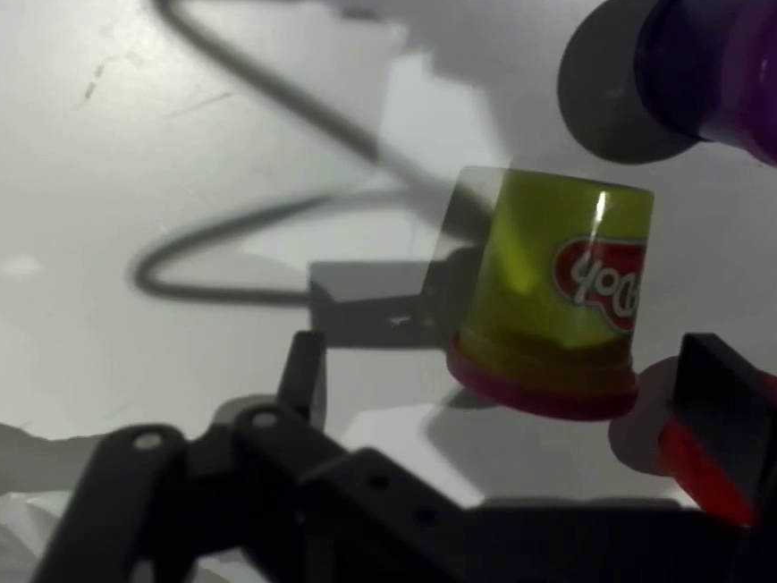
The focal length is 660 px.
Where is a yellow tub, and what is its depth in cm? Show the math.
Position in the image: (546, 271)
Opposite edges: (535, 413), (569, 177)
Size in pixels = sqrt((569 - 535)**2 + (413 - 177)**2) = 238 px
Real size ~ 5.7 cm
Distance = focal length * real size / size in pixels = 660 * 5.7 / 238 = 15.8 cm
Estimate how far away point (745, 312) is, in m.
0.20
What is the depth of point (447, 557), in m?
0.08
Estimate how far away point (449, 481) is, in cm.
22.5
